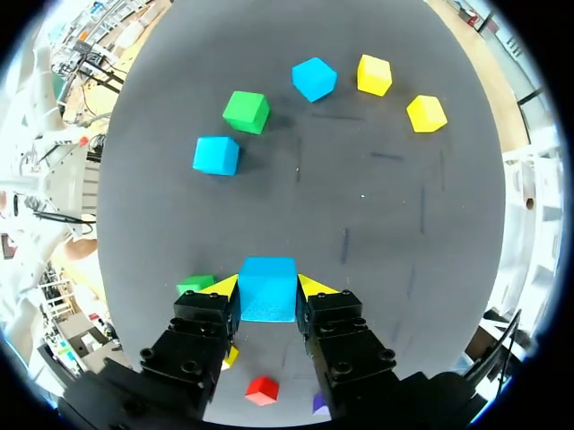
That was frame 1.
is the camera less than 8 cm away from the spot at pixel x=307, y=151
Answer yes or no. No.
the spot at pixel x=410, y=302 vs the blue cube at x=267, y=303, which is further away spot at pixel x=410, y=302
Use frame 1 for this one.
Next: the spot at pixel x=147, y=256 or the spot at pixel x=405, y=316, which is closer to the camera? spot at pixel x=405, y=316
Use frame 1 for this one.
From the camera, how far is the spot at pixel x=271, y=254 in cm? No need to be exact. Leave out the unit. 17
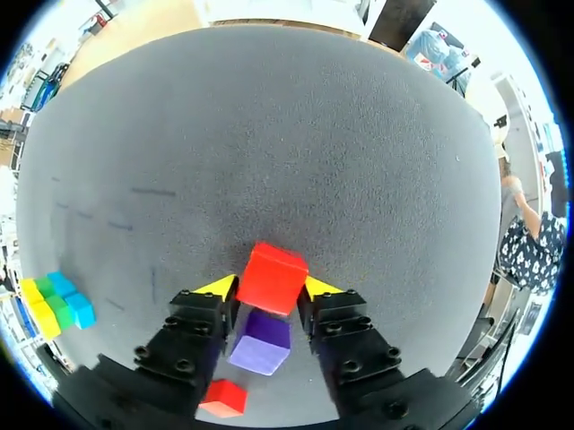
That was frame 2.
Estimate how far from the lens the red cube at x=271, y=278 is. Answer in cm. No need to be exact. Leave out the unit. 9
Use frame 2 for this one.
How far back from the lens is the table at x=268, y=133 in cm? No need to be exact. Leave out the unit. 12
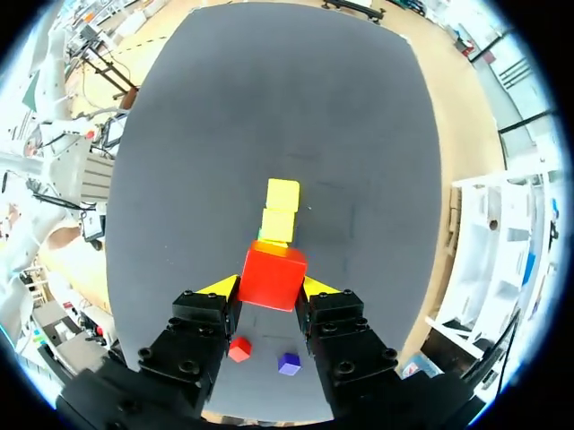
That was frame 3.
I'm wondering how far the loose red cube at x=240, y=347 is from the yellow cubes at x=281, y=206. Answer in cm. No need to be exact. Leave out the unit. 24
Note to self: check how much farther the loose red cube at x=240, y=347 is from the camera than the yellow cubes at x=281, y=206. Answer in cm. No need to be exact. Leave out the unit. 5
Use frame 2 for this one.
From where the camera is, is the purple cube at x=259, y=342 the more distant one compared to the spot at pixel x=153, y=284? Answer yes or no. No.
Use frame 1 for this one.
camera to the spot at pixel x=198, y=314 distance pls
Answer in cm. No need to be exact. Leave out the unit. 7
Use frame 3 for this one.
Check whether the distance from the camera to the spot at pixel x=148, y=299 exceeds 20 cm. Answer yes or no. Yes.
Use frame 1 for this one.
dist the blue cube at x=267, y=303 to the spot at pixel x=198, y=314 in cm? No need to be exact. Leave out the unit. 4
